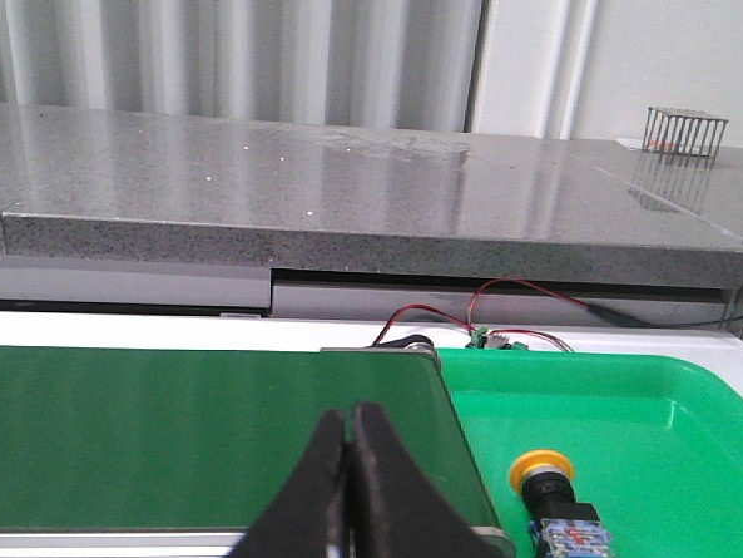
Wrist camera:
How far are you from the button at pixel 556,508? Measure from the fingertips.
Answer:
From the end effector fingertips to the button at pixel 556,508 it is 0.264 m.
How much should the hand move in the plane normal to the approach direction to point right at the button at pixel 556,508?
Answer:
The alignment correction needed for the button at pixel 556,508 in the gripper frame is 0.111 m right and 0.161 m down.
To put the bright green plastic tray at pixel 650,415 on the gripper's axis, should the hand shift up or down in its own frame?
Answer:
In gripper coordinates, the vertical direction toward the bright green plastic tray at pixel 650,415 is down.
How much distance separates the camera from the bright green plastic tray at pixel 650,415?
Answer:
The distance from the camera to the bright green plastic tray at pixel 650,415 is 0.476 m.
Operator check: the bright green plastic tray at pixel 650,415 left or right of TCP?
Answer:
To grasp the bright green plastic tray at pixel 650,415, the jaws have to slide right.
